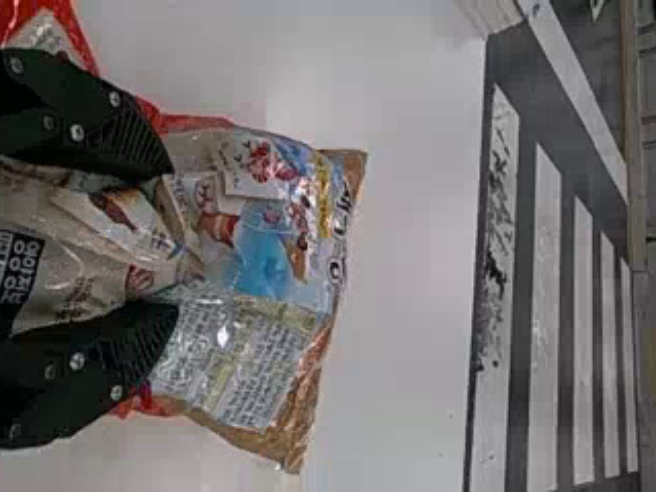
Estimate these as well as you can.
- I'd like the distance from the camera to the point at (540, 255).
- The depth is 2.99 m.
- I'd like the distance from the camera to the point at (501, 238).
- The depth is 2.51 m.
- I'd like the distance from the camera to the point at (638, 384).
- The depth is 5.22 m.
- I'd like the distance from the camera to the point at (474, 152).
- The depth is 0.50 m.
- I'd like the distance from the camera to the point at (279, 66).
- The depth is 0.29 m.
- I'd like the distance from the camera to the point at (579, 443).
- The depth is 3.33 m.
